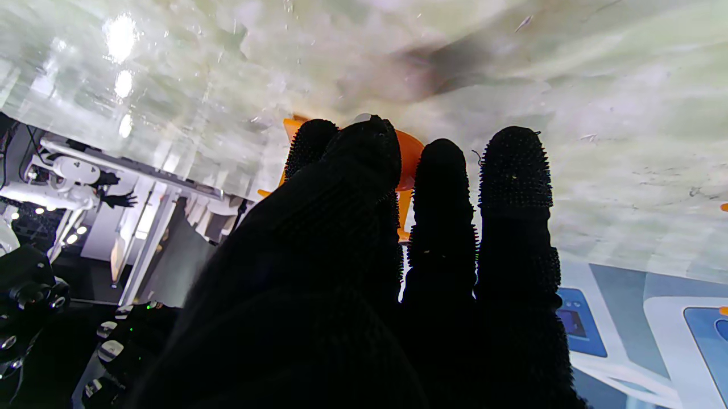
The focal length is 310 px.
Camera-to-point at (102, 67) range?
20.9 cm or so.
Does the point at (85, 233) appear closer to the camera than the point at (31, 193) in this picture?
no
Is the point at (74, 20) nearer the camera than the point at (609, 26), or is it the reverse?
That's the point at (609, 26).
